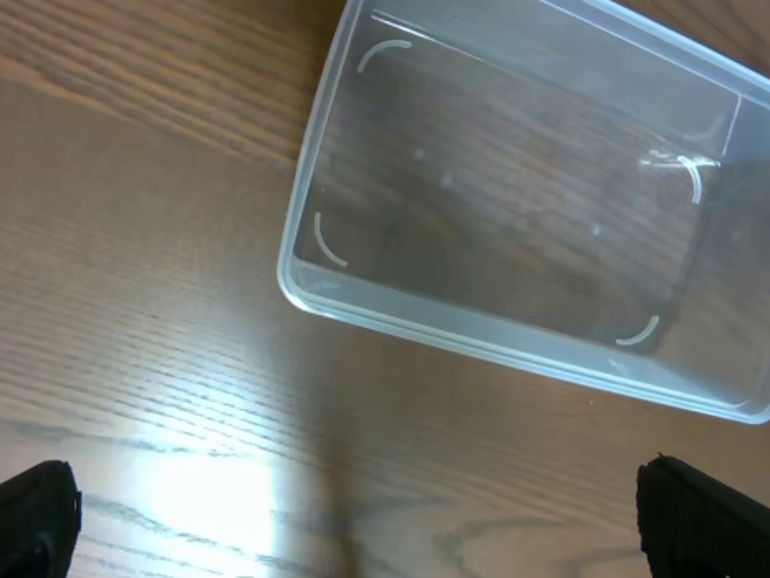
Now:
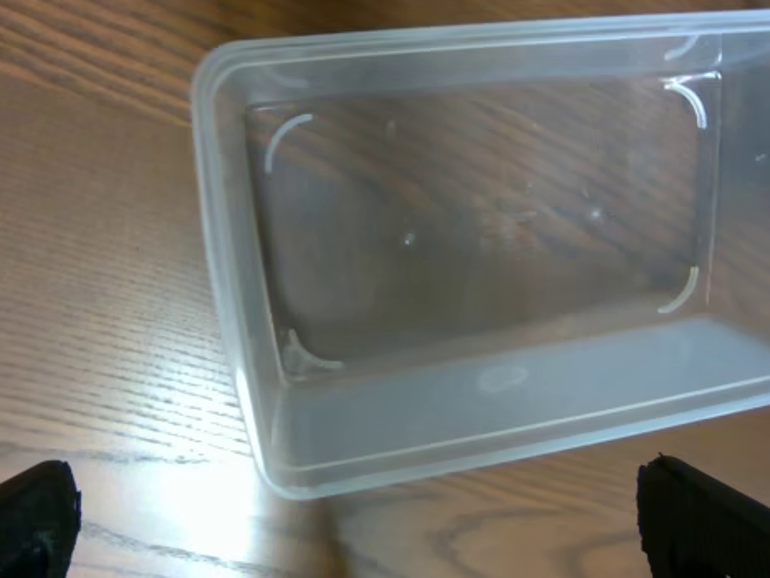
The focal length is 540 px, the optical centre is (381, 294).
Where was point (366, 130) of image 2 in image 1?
[391, 162]
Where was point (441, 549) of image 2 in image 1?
[448, 553]
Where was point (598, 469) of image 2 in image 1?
[599, 484]
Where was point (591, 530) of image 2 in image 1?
[592, 545]
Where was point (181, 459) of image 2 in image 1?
[213, 452]
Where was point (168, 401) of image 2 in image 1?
[205, 398]
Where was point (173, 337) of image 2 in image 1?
[213, 339]
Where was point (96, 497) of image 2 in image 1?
[137, 483]
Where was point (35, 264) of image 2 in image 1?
[100, 269]
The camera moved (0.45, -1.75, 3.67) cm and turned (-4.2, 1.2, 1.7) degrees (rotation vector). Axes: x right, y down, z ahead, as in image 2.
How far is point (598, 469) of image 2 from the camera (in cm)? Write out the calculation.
Same point in image 1: (599, 484)
Lens distortion: small
With the camera's turn undone = (599, 484) rotated by (4.2, -1.2, -1.7) degrees = (586, 433)
Parallax in y = 433 - 469 = -36 px
Pixels from centre = 433 - 294 = 139 px
Depth = (focal length · move down - pixels from centre · move ahead) / parallax = (540 · (-1.75) - 139 · 3.67) / (-36) = (-945 - 510.13) / (-36) = -1455.13 / (-36) = 40.4 cm
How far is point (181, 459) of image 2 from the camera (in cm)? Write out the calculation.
Same point in image 1: (213, 452)
Lens distortion: small
With the camera's turn undone = (213, 452) rotated by (4.2, -1.2, -1.7) degrees = (208, 416)
Parallax in y = 416 - 459 = -43 px
Pixels from centre = 416 - 294 = 122 px
Depth = (focal length · move down - pixels from centre · move ahead) / parallax = (540 · (-1.75) - 122 · 3.67) / (-43) = (-945 - 447.74) / (-43) = -1392.74 / (-43) = 32.4 cm
